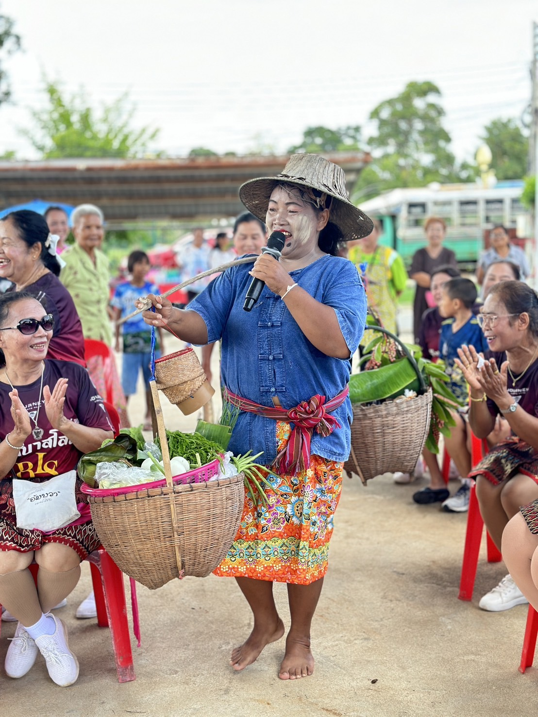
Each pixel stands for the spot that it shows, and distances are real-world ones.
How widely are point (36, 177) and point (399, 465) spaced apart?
32.6ft

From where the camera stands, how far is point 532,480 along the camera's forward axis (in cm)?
335

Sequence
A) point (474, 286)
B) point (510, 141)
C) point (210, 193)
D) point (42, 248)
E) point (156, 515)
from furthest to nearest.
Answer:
point (510, 141), point (210, 193), point (474, 286), point (42, 248), point (156, 515)

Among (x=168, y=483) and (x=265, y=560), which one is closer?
(x=168, y=483)

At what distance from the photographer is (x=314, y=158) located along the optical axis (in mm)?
2947

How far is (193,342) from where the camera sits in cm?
298

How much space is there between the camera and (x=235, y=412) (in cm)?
298

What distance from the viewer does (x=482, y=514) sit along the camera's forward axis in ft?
11.4

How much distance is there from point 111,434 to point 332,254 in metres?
1.19

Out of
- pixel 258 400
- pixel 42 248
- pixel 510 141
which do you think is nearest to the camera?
pixel 258 400

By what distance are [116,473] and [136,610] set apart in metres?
0.90

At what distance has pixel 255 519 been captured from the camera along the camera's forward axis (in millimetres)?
2939

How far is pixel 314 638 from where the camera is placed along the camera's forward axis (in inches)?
130

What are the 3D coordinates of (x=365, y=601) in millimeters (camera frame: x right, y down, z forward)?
(461, 1162, 3650)

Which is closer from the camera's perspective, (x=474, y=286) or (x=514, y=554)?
(x=514, y=554)

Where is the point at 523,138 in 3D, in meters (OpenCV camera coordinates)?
(14.24, -12.35, 42.72)

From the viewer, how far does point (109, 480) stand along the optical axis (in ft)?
8.51

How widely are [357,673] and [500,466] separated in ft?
3.73

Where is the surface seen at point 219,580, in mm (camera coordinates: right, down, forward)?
(-259, 1157, 3967)

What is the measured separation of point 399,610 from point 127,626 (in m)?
1.30

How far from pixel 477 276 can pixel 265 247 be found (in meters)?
6.92

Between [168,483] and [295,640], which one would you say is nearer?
[168,483]

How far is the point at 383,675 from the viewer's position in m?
2.95
